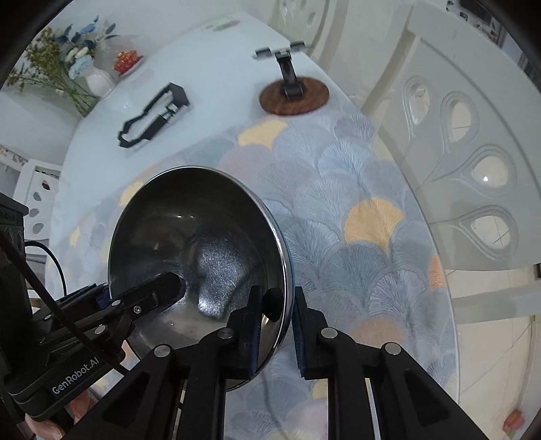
Input: How far does the camera sit from the spot at pixel x=399, y=118, in inches? Number only.
Output: 8.1
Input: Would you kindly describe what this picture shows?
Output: Seen from above, black gripper fingers are at a dark, open container on a table with a patterned cloth, with two small dark objects further back and white chairs around the table.
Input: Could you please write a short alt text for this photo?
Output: A robotic gripper reaches over a dark cylindrical container on a table with a scalloped-pattern cloth.
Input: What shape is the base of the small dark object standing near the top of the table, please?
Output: Round, like a disc
Input: how far apart the spot at pixel x=160, y=266 and the spot at pixel x=216, y=153
Measure in inches. Number only.
Output: 5.6
